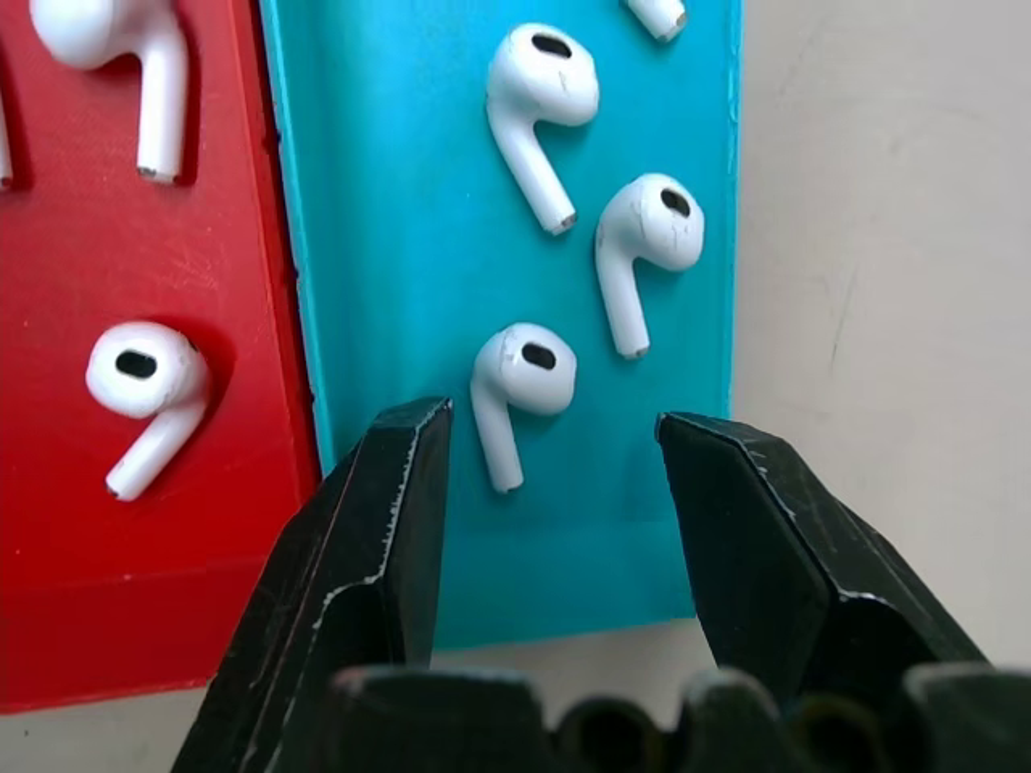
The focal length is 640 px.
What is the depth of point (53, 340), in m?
0.101
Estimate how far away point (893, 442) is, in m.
0.128
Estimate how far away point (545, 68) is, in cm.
9.5
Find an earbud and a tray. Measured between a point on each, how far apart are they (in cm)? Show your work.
Earbud: pixel (524, 369), depth ≈ 10.4 cm
Tray: pixel (424, 253), depth ≈ 10.6 cm
Difference across the image ≈ 2.6 cm
Depth difference = 10.6 − 10.4 = 0.2 cm
Total distance = √(difference across the image² + depth difference²) = √(2.6² + 0.2²) = 2.6 cm
